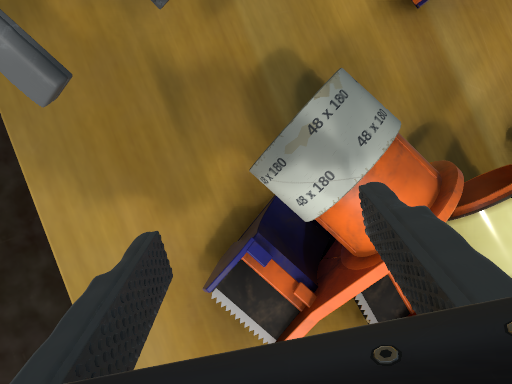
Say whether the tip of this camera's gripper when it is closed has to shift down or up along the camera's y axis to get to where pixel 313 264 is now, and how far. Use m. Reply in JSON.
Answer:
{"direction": "down", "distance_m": 0.033}

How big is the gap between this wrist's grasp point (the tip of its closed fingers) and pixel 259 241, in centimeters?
7.7

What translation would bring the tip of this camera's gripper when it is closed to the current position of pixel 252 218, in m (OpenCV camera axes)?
(-0.005, 0.001, 0.118)

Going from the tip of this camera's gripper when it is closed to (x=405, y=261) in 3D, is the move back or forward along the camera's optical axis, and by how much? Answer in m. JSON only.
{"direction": "back", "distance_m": 0.061}

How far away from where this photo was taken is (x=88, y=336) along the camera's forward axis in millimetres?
112

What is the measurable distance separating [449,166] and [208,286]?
0.162 m

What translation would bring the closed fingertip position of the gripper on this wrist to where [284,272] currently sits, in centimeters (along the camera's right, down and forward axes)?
(1.5, 3.3, 7.6)

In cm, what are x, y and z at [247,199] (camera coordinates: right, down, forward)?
(-0.6, 0.6, 30.5)

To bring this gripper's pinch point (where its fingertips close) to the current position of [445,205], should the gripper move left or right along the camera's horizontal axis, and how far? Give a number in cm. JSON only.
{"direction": "right", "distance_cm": 9.7}

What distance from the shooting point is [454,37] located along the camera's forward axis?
1.340 ft

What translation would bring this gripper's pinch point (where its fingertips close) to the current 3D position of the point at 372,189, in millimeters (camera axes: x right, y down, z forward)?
(45, -19, -18)

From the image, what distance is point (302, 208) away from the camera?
0.237 m

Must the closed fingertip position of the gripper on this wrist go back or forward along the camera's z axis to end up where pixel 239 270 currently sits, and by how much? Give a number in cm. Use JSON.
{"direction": "forward", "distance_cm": 7.1}

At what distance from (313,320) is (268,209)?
0.085 meters

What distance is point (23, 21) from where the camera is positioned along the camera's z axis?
27.8 cm

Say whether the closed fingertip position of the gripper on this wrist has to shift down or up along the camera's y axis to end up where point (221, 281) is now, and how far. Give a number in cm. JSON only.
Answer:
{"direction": "down", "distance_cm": 3.7}

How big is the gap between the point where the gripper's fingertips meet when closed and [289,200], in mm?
60

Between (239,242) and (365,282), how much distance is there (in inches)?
3.39

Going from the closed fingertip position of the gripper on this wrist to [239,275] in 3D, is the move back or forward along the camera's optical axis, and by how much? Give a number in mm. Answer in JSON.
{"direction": "forward", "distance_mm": 71}

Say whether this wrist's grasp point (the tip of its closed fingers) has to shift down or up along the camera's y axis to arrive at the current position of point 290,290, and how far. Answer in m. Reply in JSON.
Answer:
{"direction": "down", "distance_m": 0.044}
